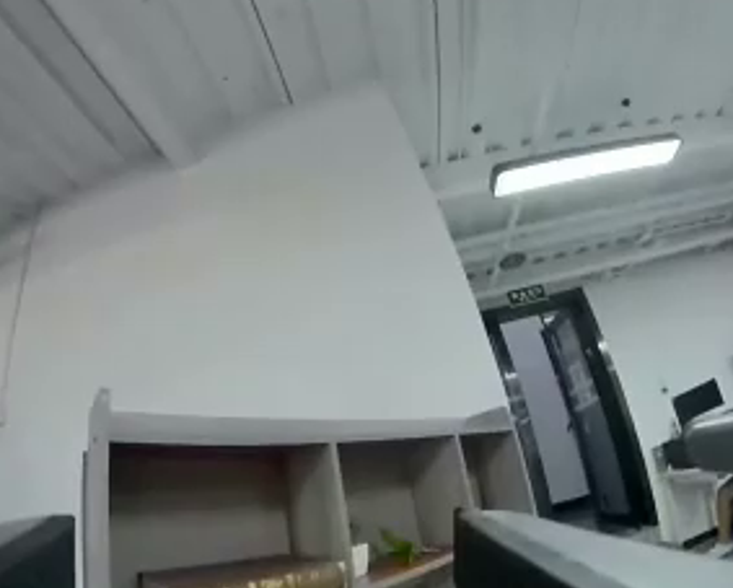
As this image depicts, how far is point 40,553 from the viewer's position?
5.9 centimetres

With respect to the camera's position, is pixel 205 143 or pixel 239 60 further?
pixel 205 143

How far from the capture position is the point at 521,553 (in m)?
0.082

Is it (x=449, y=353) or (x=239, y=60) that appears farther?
(x=239, y=60)

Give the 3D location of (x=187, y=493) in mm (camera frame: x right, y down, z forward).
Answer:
(-240, 282, 463)

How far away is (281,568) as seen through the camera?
407 mm

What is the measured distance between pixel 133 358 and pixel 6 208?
148.5cm

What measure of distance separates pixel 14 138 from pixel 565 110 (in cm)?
296.9

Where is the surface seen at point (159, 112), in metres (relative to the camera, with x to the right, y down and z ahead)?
(-0.807, -0.770, 1.383)

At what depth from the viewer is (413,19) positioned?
1.555 meters

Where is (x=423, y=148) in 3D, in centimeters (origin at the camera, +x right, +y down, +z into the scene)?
(33.8, -81.8, 221.9)

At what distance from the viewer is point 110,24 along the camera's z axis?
1159mm

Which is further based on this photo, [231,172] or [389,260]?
[231,172]

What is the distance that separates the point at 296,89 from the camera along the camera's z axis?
170.0cm

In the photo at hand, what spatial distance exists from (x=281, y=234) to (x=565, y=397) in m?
3.741

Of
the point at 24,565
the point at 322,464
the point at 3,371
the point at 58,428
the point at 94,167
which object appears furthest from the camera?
the point at 94,167

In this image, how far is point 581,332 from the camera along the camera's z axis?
389.0 cm

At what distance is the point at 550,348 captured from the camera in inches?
163.05

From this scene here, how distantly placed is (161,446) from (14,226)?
7.556 ft

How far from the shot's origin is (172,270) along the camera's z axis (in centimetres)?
136.6

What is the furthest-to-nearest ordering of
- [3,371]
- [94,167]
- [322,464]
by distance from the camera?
1. [94,167]
2. [3,371]
3. [322,464]

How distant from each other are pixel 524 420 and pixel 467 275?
147.4cm

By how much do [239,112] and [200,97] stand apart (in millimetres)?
200
